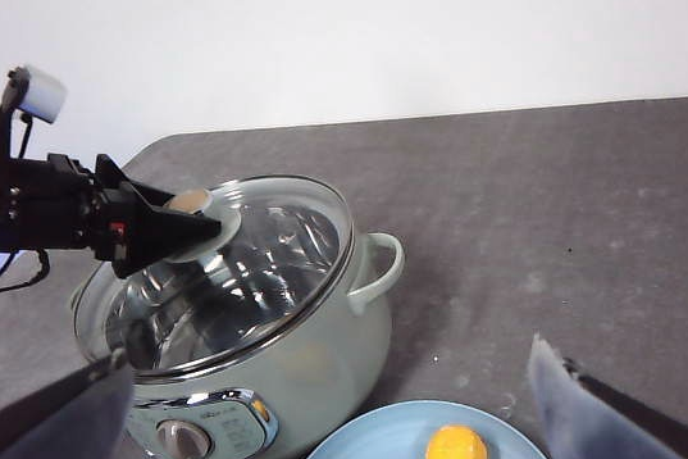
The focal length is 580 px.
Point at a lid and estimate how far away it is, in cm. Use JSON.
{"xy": [194, 308], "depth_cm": 53.5}
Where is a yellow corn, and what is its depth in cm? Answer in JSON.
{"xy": [456, 451], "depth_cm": 38.9}
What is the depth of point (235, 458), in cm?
41.6
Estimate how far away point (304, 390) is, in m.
0.413
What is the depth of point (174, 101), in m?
1.032
